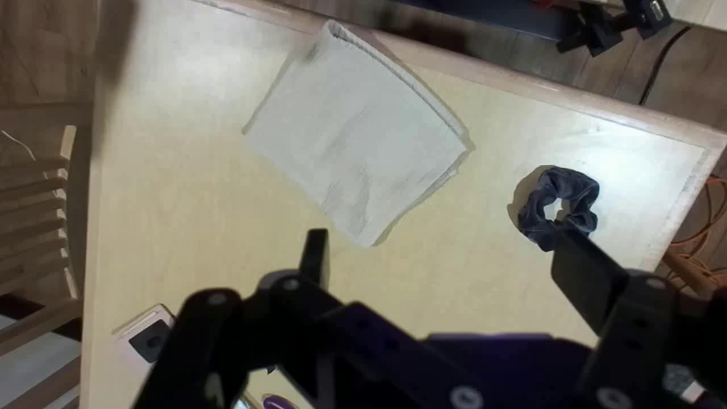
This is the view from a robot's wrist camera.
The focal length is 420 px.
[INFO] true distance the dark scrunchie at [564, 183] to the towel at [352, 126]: 25.2 cm
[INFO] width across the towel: 23.1 cm
